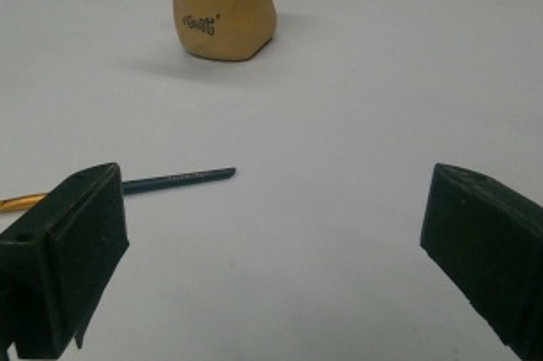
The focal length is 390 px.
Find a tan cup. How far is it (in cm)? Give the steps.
Pixel: (223, 9)
Endpoints: (174, 11), (275, 11)
Size in pixels = 275 - 174 = 101 px
True size ≈ 8.0 cm
Distance = focal length × true size / size in pixels = 390 × 8.0 / 101 = 30.9 cm
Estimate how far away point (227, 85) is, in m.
0.29
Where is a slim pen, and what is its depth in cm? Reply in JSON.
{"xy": [6, 204], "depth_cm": 22.3}
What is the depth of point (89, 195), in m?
0.08
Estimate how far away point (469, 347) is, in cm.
13.5
